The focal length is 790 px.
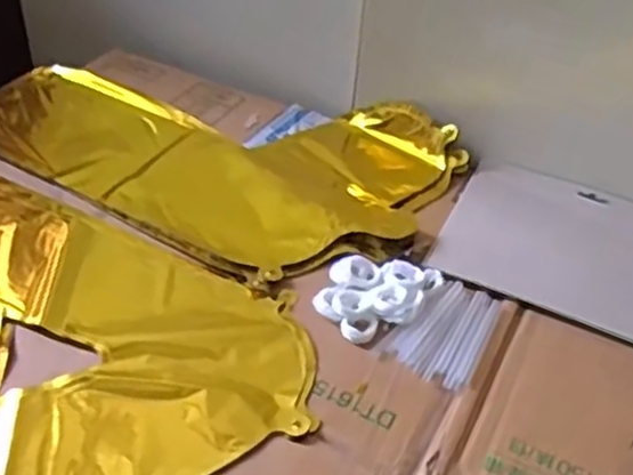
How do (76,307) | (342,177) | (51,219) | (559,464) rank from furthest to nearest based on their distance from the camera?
(342,177)
(51,219)
(76,307)
(559,464)

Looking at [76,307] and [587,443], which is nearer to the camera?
[587,443]

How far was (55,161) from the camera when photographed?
2.154ft

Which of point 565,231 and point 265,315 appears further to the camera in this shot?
point 565,231

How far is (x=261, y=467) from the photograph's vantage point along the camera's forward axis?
1.492ft

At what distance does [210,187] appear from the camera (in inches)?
25.23

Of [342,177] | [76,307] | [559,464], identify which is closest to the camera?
[559,464]

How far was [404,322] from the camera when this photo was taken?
0.540 metres

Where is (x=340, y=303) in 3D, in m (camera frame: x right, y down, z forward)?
(0.017, 0.046, 0.549)

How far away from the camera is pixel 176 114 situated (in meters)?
0.729

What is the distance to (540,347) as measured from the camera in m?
0.540

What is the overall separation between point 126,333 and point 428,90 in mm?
338

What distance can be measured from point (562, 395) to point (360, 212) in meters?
0.210

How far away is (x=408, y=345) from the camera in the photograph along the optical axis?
0.529 metres

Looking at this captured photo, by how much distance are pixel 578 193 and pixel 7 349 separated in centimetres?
47.3

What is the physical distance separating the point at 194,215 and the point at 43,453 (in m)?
0.230

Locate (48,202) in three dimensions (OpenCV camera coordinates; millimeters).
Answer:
(-213, -28, 623)

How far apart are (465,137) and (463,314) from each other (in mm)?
207

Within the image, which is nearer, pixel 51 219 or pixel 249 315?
pixel 249 315

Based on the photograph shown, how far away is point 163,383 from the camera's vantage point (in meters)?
0.493

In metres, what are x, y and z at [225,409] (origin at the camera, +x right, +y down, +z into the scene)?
(-0.056, 0.104, 0.480)

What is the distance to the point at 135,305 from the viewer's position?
53.5 centimetres

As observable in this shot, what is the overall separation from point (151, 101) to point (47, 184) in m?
0.139
